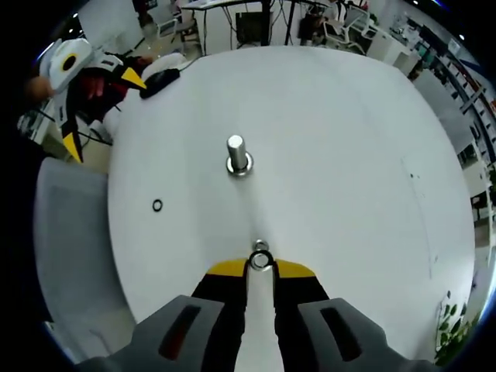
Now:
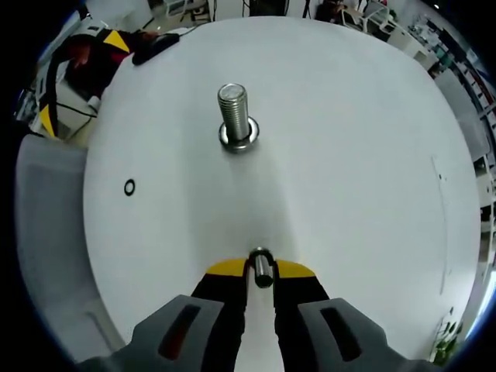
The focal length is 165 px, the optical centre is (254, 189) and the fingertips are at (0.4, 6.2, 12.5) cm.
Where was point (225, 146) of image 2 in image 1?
[230, 173]
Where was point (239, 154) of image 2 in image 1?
[241, 179]
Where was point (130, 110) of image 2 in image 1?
[146, 142]
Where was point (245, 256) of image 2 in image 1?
[245, 257]
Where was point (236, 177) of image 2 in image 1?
[240, 195]
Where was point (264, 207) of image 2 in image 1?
[261, 217]
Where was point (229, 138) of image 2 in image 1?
[233, 168]
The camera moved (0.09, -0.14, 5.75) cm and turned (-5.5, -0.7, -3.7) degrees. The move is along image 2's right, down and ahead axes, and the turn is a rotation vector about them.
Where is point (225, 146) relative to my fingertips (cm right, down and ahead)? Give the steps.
In image 1: (230, 173)
Lens distortion: too large to triangulate
Depth: about 14.1 cm
Right of the camera: about -2.6 cm
Down from the camera: about -3.9 cm
Offset = (right, down, depth) - fingertips = (-2.6, -3.9, 14.1) - (0.4, 6.2, 12.5) = (-3.0, -10.1, 1.6) cm
Between the fingers? no
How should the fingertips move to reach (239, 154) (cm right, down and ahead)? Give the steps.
In image 1: (241, 179)
Lens distortion: small
Without the rotation = (241, 179) rotated by (5.5, 0.7, 3.7) degrees = (244, 162)
Parallax in y = 162 - 154 = 8 px, too small to triangulate
Depth: about 15.2 cm
Right of the camera = (x - centre x) * depth / focal length = (239 - 254) * 15.2 / 165 = -1.4 cm
Down from the camera = (y - centre y) * depth / focal length = (154 - 189) * 15.2 / 165 = -3.2 cm
Offset = (right, down, depth) - fingertips = (-1.4, -3.2, 15.2) - (0.4, 6.2, 12.5) = (-1.8, -9.4, 2.7) cm
Between the fingers? no
